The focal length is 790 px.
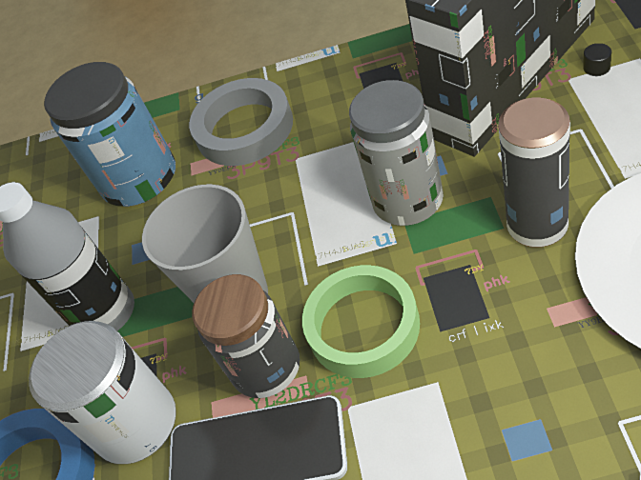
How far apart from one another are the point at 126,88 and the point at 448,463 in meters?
0.452

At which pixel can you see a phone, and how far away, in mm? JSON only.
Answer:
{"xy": [263, 444], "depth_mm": 623}

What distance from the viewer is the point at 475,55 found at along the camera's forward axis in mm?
681

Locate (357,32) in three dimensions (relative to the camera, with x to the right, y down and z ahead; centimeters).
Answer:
(11.3, -63.8, 242.6)

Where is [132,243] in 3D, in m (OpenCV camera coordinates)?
(-0.189, 0.003, 0.801)

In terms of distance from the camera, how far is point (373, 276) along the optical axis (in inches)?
26.66

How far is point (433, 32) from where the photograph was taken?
667 mm

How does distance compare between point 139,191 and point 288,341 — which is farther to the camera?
point 139,191

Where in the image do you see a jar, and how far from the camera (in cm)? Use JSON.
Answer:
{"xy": [110, 133], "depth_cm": 75.1}

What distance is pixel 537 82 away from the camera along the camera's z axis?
0.797m

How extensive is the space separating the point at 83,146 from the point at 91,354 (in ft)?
0.816

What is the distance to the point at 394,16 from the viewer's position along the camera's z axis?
2.432m

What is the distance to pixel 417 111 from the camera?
63.8 cm

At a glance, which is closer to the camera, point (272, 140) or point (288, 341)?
point (288, 341)

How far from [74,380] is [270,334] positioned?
5.67 inches

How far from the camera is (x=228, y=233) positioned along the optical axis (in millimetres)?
707

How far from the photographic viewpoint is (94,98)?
0.743 metres
